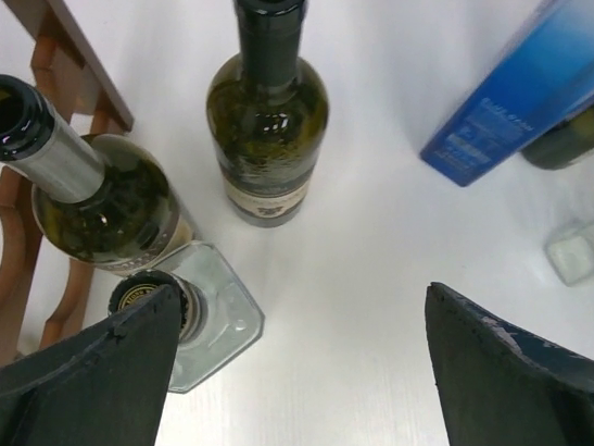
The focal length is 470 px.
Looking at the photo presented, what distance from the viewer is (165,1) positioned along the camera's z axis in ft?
1.647

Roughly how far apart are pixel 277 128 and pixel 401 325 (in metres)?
0.261

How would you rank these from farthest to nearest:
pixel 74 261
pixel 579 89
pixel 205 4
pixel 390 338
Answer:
1. pixel 205 4
2. pixel 390 338
3. pixel 74 261
4. pixel 579 89

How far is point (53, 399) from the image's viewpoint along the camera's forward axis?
0.075 meters

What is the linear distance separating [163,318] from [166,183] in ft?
0.533

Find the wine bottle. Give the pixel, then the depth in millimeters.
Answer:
[268, 114], 255 millimeters

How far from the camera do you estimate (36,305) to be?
16.72 inches

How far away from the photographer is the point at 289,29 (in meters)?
0.193

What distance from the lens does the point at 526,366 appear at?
3.20 inches

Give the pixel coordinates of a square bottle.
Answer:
(203,317)

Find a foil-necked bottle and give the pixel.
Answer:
(73, 180)

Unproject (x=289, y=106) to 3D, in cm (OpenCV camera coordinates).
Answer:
(-0.4, -6.3, 25.4)

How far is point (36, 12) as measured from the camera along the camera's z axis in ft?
0.963

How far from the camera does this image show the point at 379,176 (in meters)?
0.475

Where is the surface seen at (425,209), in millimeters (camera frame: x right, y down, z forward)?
(129, -14, 471)

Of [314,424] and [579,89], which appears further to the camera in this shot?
[314,424]

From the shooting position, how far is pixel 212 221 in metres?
0.453

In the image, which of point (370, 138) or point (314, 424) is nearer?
point (314, 424)

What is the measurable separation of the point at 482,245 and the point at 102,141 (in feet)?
1.205

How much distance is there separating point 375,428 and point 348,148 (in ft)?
0.885
